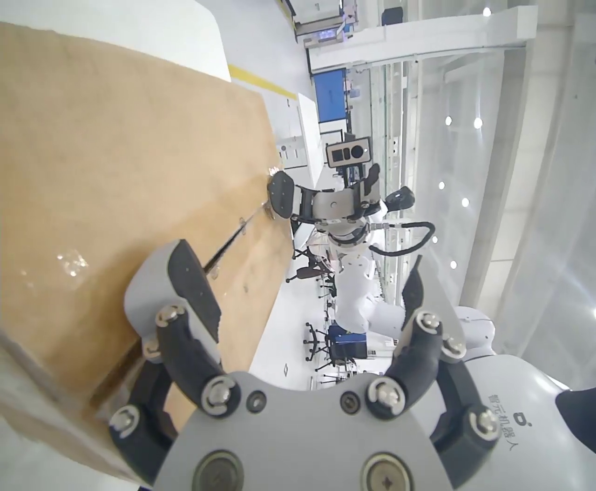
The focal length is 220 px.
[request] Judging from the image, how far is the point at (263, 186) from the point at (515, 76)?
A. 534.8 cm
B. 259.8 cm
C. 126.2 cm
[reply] A.
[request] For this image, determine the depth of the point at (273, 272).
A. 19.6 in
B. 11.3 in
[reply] B.
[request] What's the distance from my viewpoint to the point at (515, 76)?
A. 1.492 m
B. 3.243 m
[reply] B.
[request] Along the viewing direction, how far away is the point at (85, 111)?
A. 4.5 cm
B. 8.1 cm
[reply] B.
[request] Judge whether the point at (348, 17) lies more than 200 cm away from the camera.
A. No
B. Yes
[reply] B.
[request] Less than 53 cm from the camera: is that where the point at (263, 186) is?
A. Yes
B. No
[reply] A.
